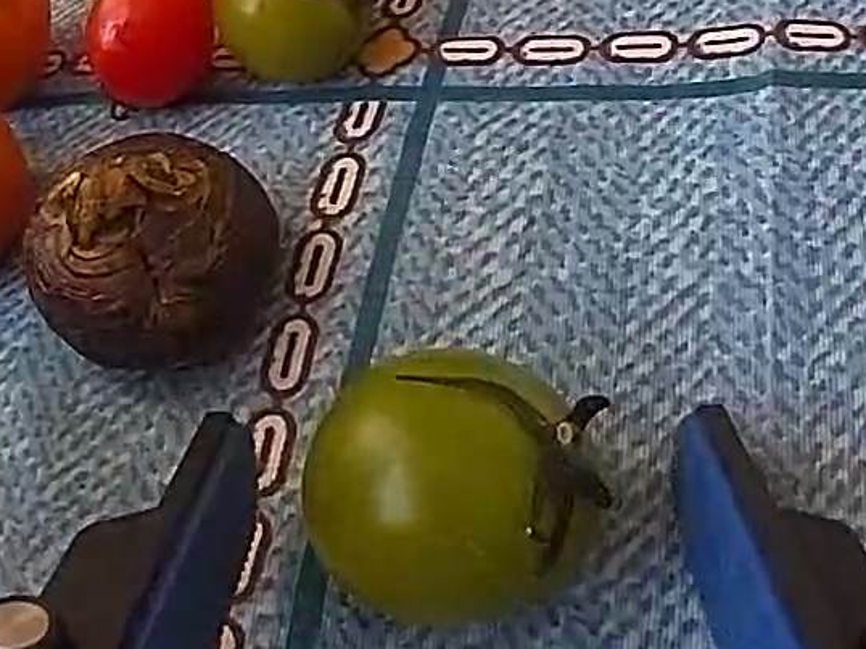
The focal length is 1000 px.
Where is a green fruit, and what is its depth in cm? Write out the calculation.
Position in the image: (451, 493)
Endpoints: (315, 435), (591, 547)
Size in pixels = √((591 - 315)² + (547 - 435)²) = 298 px
Actual size ≈ 3.2 cm
Distance from the camera = focal length × actual size / size in pixels = 1000 × 3.2 / 298 = 10.7 cm
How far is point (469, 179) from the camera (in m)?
0.163
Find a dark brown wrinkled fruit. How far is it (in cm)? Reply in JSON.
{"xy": [155, 239], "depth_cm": 13.9}
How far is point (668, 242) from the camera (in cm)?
14.8
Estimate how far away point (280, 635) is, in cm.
12.0
